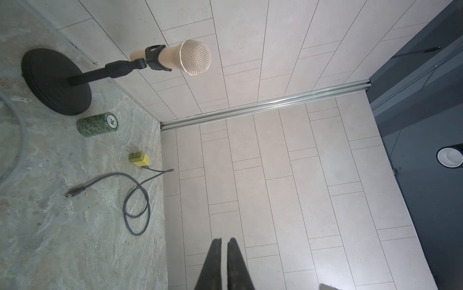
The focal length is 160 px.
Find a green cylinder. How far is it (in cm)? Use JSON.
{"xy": [97, 124], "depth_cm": 33.3}
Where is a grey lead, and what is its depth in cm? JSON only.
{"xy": [117, 173], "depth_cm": 42.1}
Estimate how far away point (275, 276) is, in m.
0.606
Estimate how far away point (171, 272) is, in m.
0.645
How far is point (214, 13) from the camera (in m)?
0.368
